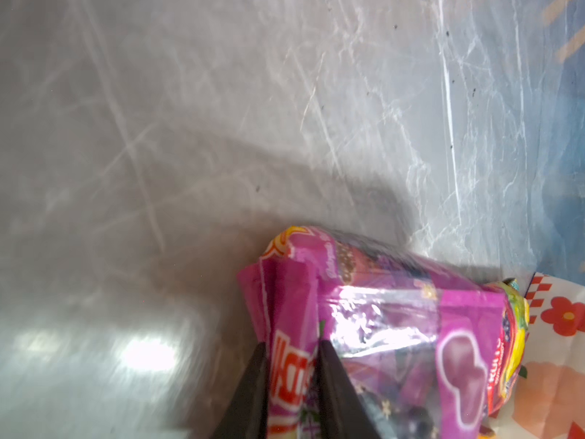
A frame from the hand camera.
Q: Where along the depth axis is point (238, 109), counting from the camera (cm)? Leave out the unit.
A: 11.4
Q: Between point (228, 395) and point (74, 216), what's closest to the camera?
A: point (74, 216)
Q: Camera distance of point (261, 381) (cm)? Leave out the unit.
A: 7.3
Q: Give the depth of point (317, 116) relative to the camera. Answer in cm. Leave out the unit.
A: 13.6
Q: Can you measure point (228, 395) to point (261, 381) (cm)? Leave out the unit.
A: 7.9
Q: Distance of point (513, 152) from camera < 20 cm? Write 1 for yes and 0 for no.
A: 0
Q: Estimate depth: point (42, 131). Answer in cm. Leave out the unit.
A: 8.5
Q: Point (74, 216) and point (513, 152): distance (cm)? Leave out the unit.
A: 35.8
